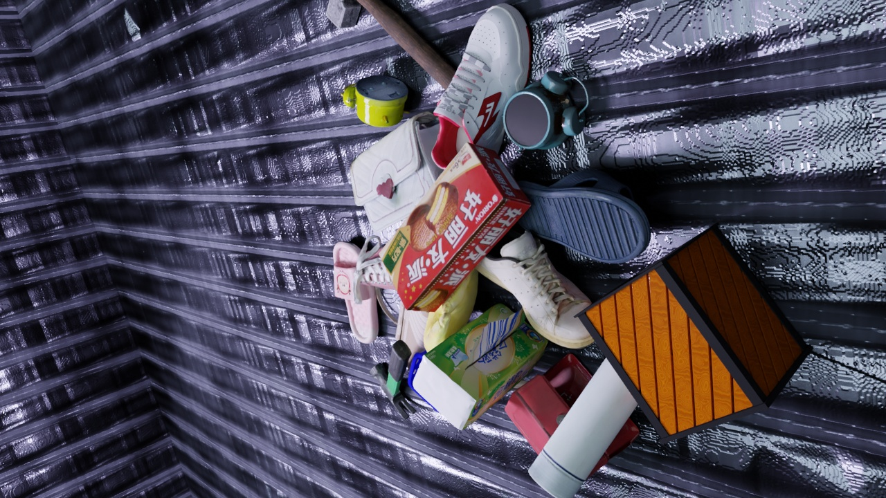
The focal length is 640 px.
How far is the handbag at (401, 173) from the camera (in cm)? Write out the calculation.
Opposite edges: (352, 191), (439, 127)
Real size across the view ~ 17.3 cm
Size in pixels = sqrt((439 - 352)**2 + (191 - 127)**2) = 108 px
Distance = focal length * real size / size in pixels = 640 * 17.3 / 108 = 102.5 cm
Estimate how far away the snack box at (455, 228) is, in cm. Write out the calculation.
Opposite edges: (505, 167), (395, 289)
Real size across the view ~ 23.3 cm
Size in pixels = sqrt((505 - 395)**2 + (289 - 167)**2) = 164 px
Distance = focal length * real size / size in pixels = 640 * 23.3 / 164 = 90.9 cm
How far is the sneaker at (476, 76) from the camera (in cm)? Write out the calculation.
Opposite edges: (510, 5), (443, 168)
Real size across the view ~ 23.9 cm
Size in pixels = sqrt((510 - 443)**2 + (168 - 5)**2) = 176 px
Distance = focal length * real size / size in pixels = 640 * 23.9 / 176 = 86.9 cm
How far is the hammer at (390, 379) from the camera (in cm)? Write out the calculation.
Opposite edges: (381, 362), (416, 412)
Real size across the view ~ 11.2 cm
Size in pixels = sqrt((416 - 381)**2 + (412 - 362)**2) = 61 px
Distance = focal length * real size / size in pixels = 640 * 11.2 / 61 = 117.5 cm
